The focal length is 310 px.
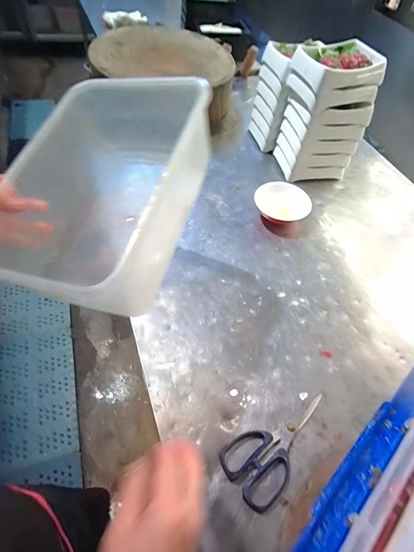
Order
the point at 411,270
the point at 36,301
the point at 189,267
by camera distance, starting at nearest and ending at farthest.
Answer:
the point at 189,267, the point at 411,270, the point at 36,301

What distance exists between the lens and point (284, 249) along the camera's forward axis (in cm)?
65.1

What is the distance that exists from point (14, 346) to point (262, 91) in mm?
1259

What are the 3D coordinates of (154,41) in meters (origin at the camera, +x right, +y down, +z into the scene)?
(-0.152, -0.673, 0.893)

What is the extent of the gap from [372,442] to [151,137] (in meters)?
0.493

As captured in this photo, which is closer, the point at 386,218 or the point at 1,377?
the point at 386,218

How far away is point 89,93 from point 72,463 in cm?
110.9

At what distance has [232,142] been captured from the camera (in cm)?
85.2

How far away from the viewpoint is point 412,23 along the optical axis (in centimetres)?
136.2

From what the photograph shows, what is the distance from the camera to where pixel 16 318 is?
1.298m

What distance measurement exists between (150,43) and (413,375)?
3.378 ft

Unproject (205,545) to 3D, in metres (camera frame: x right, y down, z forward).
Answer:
(-0.002, 0.317, 0.365)

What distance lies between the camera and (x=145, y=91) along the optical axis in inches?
16.75

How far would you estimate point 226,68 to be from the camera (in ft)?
2.957

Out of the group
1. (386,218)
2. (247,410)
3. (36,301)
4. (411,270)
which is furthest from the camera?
(36,301)

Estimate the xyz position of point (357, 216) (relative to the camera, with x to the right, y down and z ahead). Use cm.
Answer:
(35.8, -14.3, 74.1)

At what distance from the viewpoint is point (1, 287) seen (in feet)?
4.222

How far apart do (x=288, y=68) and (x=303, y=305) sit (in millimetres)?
522

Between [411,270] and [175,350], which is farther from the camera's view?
[411,270]

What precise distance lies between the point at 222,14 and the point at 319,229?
110.3cm

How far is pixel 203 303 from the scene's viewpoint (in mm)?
552

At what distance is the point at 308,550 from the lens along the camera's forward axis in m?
0.214

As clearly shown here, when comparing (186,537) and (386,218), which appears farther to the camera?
(386,218)
